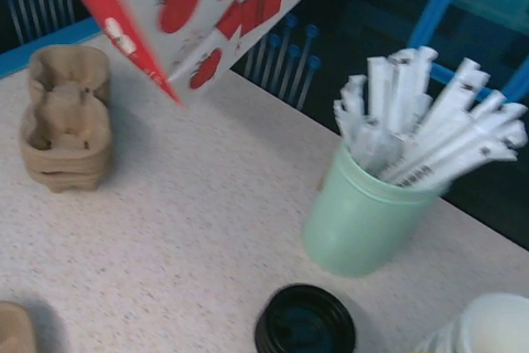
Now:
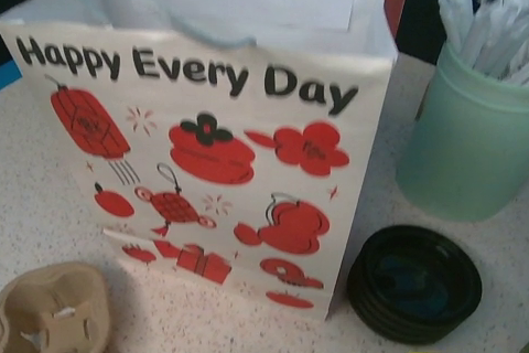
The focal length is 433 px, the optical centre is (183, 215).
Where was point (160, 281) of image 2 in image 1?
[89, 321]
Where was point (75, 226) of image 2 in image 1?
[8, 262]
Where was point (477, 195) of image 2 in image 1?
[360, 259]
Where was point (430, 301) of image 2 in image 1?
[318, 350]
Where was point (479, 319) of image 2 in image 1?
out of view
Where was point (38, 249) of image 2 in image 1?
out of view
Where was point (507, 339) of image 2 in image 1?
out of view
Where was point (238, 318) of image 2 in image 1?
out of view
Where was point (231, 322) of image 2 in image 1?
out of view
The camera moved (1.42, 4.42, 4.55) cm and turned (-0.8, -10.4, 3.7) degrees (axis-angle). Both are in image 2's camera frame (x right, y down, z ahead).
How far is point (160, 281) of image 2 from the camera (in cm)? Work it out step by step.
In image 1: (89, 321)
Lens distortion: small
Corrected for the turn = (89, 321) rotated by (0.8, 10.4, -3.7) degrees = (176, 316)
Disparity in y = 316 - 281 = 35 px
Pixels from centre = 316 - 215 = 101 px
Depth = (focal length * move down - pixels from centre * move ahead) / disparity = (433 * 4.42 - 101 * 4.55) / 35 = (1913.86 - 459.55) / 35 = 1454.31 / 35 = 41.6 cm
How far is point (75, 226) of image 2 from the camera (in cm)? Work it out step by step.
In image 1: (8, 262)
Lens distortion: small
Corrected for the turn = (8, 262) rotated by (0.8, 10.4, -3.7) degrees = (97, 262)
Disparity in y = 262 - 226 = 36 px
Pixels from centre = 262 - 215 = 47 px
Depth = (focal length * move down - pixels from centre * move ahead) / disparity = (433 * 4.42 - 47 * 4.55) / 36 = (1913.86 - 213.85) / 36 = 1700.01 / 36 = 47.2 cm
